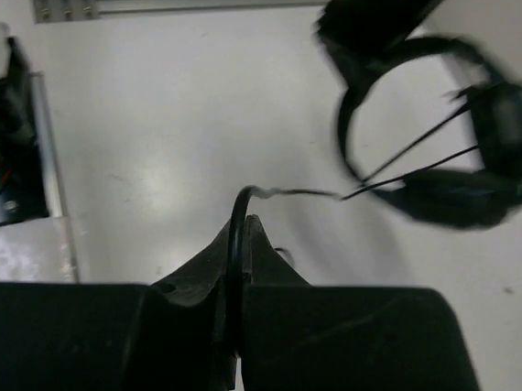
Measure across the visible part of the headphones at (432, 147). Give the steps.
True size ≈ 16.5 cm
Endpoints: (432, 36), (432, 222)
Size in the image = 222 - 36 = 186 px
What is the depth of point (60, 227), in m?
0.404
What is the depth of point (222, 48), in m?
0.574
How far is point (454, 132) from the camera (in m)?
0.631
